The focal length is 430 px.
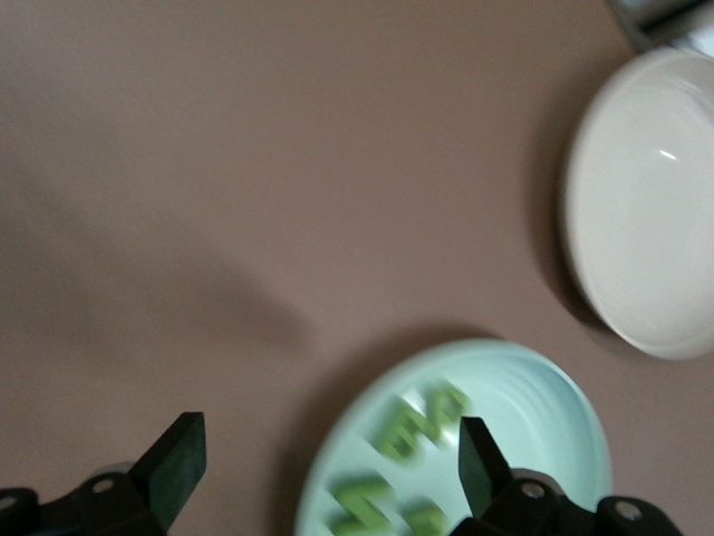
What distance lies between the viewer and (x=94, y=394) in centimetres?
20.2

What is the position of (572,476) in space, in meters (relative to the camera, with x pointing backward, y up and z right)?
(-0.295, -0.140, 0.146)

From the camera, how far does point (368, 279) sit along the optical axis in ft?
0.828

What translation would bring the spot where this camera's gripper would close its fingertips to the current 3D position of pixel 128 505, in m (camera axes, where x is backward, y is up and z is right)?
(0.069, 0.011, -0.041)

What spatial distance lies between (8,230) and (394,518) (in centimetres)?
25.4

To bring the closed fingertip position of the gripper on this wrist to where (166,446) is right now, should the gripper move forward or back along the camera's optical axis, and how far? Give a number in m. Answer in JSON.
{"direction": "back", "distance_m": 0.039}

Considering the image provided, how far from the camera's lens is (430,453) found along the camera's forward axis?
271 millimetres

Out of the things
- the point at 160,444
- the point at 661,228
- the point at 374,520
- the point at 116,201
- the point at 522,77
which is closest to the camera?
the point at 160,444

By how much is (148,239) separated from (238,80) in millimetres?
91

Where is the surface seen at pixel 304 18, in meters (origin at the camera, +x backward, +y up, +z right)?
(-0.227, 0.134, -0.030)

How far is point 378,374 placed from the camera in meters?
0.259

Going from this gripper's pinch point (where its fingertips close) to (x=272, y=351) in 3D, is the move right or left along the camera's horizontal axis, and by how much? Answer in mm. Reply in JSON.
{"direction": "left", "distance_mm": 37}

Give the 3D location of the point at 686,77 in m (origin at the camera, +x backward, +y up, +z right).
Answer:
(-0.315, 0.143, 0.239)

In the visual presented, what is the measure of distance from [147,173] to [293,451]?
0.165 m

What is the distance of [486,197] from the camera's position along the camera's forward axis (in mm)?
281

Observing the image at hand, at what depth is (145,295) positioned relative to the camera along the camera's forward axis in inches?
8.21

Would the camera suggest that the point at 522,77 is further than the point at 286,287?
Yes

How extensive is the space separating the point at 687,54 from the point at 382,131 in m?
0.236

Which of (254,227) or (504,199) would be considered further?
(504,199)

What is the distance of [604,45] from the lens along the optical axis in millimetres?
310

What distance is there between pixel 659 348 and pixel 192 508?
32.6cm

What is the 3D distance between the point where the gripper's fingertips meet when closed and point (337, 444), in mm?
92

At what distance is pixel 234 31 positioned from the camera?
21.4cm

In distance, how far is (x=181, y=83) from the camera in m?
0.207

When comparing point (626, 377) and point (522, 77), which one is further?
point (626, 377)

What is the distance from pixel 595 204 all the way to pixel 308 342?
230 millimetres

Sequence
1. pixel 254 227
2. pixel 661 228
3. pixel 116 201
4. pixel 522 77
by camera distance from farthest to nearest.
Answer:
pixel 661 228
pixel 522 77
pixel 254 227
pixel 116 201
